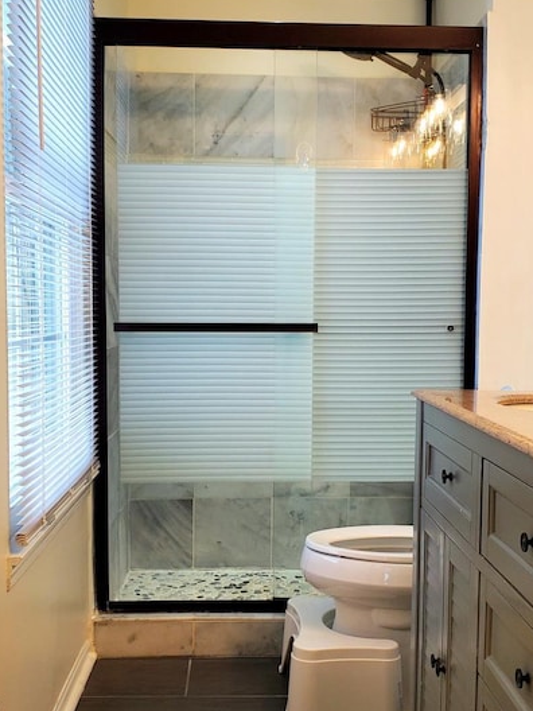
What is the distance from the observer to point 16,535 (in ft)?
5.37

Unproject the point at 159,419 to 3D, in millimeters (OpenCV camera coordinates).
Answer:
(-401, 241, 2800)

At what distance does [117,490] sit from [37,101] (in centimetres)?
147

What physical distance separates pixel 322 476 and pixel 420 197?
111 centimetres

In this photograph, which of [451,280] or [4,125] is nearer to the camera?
[4,125]

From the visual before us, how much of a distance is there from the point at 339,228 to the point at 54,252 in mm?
1144

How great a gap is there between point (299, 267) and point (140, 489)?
1.04 m

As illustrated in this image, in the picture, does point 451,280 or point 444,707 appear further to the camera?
point 451,280

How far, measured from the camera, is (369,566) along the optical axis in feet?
7.09

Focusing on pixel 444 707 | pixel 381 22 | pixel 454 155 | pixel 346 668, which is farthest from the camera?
pixel 381 22

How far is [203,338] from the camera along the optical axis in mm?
2783

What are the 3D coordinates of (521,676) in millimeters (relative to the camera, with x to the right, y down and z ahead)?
(379, 476, 1088)

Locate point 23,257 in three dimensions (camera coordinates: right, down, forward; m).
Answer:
(-0.57, -0.23, 1.75)

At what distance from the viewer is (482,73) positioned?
253cm

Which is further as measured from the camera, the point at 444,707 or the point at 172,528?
the point at 172,528

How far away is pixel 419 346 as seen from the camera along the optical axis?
2768mm

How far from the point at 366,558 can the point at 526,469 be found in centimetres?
117

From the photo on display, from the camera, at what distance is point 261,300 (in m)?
2.78

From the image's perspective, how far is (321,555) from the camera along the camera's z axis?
2.26 m

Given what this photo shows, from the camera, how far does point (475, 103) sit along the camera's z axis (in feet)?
8.38

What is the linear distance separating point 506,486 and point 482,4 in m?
1.99

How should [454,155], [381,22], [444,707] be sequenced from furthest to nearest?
1. [381,22]
2. [454,155]
3. [444,707]

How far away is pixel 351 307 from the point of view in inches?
110
